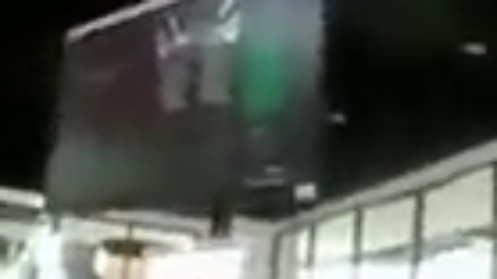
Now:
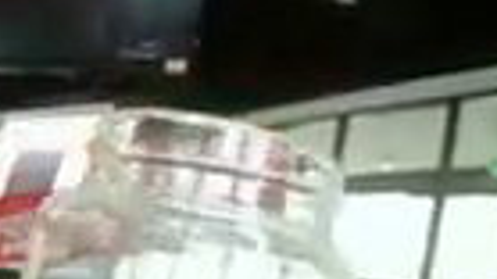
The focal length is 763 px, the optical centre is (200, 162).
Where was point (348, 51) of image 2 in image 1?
[488, 99]
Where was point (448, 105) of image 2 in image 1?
out of view
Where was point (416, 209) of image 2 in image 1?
out of view
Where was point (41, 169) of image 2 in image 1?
out of view
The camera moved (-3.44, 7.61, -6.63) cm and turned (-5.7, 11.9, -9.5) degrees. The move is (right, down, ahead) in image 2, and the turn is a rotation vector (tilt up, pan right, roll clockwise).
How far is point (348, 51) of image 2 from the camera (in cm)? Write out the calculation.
In image 1: (488, 99)
Lens distortion: too large to triangulate
Depth: about 447.7 cm
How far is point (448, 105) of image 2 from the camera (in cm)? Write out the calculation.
In image 1: out of view, so can't triangulate
Depth: about 437.9 cm
